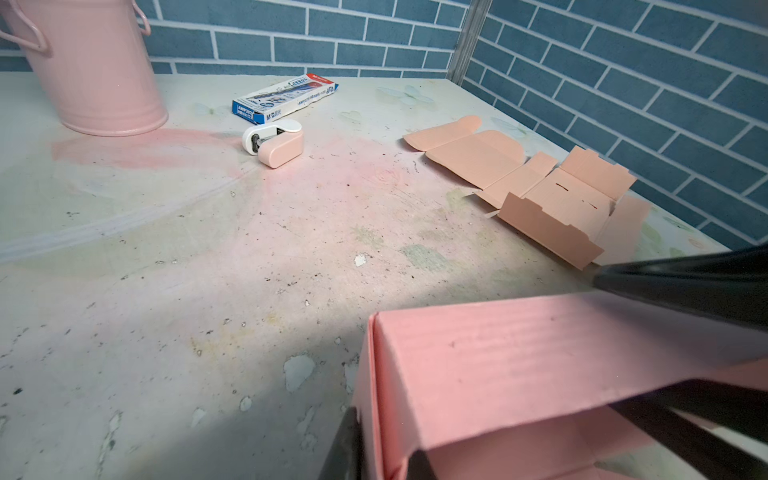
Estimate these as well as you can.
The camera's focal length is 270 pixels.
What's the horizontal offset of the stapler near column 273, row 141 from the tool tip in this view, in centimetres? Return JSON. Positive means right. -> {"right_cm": -10.4}
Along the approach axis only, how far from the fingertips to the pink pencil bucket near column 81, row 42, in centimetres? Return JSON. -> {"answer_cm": 22.3}
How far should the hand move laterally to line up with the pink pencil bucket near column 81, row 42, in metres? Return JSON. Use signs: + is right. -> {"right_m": -0.241}
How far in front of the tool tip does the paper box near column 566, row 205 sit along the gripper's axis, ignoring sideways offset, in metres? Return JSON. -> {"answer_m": 0.316}
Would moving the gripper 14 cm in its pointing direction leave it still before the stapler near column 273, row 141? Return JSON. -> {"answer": true}
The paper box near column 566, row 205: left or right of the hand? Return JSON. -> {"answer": "right"}
